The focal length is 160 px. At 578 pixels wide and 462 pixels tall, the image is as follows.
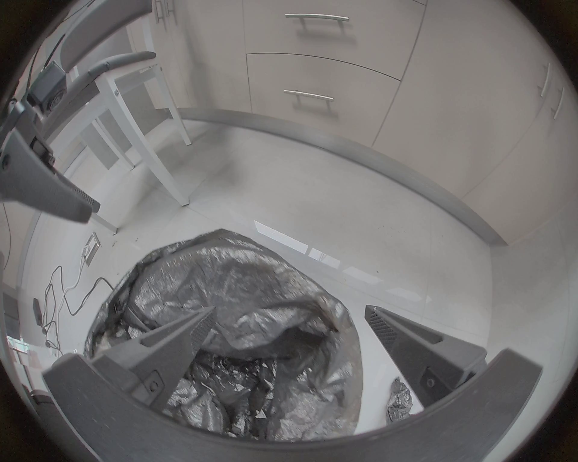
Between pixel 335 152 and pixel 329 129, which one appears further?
pixel 335 152

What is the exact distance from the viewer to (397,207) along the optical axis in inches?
18.52

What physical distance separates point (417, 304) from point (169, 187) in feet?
2.513

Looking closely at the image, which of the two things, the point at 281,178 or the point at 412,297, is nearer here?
the point at 412,297

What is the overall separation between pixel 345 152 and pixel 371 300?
51.9 cm

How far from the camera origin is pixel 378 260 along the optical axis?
0.390 m

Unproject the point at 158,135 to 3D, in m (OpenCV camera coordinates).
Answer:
(-0.763, -0.559, 0.657)

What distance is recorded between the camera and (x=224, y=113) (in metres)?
0.611

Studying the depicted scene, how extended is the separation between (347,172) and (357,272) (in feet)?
1.179

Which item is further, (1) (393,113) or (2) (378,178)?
(2) (378,178)

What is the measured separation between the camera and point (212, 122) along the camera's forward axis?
0.678 meters

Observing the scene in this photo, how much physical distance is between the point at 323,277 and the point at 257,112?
1.994 feet

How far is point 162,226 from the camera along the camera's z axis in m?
0.408

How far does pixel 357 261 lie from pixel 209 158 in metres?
0.639

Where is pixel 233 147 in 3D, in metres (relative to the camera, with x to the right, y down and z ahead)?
(-0.227, -0.344, 0.574)

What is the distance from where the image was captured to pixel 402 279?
366 mm

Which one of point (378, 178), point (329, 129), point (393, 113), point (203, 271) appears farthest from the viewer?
point (378, 178)

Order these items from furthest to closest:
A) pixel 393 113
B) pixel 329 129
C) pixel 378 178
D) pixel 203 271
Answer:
pixel 378 178, pixel 329 129, pixel 393 113, pixel 203 271

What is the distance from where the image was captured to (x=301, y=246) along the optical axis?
0.400 meters

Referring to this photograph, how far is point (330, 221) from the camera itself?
0.435 metres

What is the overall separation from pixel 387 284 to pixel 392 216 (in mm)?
227

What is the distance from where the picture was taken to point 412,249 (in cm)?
40.7

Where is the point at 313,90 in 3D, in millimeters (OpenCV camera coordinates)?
(73, -410, 355)
